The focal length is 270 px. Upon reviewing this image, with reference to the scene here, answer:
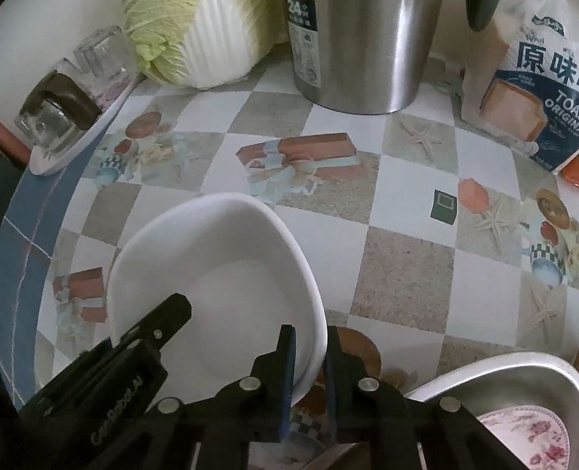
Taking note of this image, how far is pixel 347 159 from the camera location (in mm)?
196

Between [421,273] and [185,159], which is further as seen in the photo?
[185,159]

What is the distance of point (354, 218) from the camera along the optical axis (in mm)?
179

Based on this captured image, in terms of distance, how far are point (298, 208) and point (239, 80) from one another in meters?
0.175

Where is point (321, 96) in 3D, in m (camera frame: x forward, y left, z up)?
(0.212, -0.026, 0.123)

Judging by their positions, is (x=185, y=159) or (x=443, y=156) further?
(x=185, y=159)

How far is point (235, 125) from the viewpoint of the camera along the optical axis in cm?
22.5

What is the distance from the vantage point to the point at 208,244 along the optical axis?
154 mm

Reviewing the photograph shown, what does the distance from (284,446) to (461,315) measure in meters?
0.148

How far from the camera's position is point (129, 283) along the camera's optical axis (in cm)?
13.0

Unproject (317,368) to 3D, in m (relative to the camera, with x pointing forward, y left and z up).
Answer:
(0.093, -0.010, -0.051)

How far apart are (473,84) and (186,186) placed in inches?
10.42

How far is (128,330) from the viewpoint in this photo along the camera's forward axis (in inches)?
4.71

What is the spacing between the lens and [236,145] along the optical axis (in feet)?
0.705

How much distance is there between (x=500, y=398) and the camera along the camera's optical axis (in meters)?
0.079

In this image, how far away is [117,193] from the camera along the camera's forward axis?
22.0 centimetres

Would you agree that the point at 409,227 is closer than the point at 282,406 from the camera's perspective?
No

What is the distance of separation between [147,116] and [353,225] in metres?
0.256

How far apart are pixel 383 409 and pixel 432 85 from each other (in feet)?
0.958

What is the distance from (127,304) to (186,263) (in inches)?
1.82

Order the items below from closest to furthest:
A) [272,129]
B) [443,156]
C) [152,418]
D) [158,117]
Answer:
[152,418] → [443,156] → [272,129] → [158,117]

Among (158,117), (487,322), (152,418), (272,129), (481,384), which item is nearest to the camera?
(152,418)

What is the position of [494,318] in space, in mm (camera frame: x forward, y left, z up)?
(140, -145, -55)
